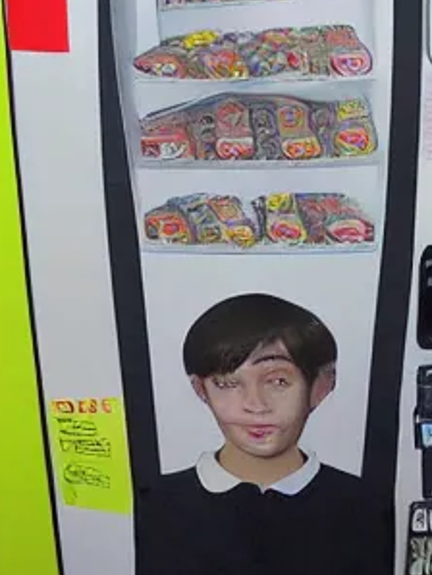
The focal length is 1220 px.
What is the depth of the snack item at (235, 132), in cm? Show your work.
Opposite edges: (231, 97), (236, 160)
Physical size: about 6.2 cm
Size in pixels = sqrt((236 - 231)^2 + (160 - 97)^2) = 63 px
Depth = focal length * physical size / size in pixels = 1220 * 6.2 / 63 = 120.1 cm
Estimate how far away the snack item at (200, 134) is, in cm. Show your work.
Opposite edges: (200, 108), (202, 160)
Physical size: about 5.1 cm
Size in pixels = sqrt((202 - 200)^2 + (160 - 108)^2) = 52 px
Depth = focal length * physical size / size in pixels = 1220 * 5.1 / 52 = 119.7 cm
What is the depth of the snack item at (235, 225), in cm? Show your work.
Opposite edges: (227, 195), (246, 248)
Physical size: about 5.5 cm
Size in pixels = sqrt((246 - 227)^2 + (248 - 195)^2) = 56 px
Depth = focal length * physical size / size in pixels = 1220 * 5.5 / 56 = 119.8 cm
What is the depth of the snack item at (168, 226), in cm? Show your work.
Opposite edges: (144, 226), (189, 226)
Physical size: about 4.5 cm
Size in pixels = 189 - 144 = 45 px
Depth = focal length * physical size / size in pixels = 1220 * 4.5 / 45 = 122.0 cm
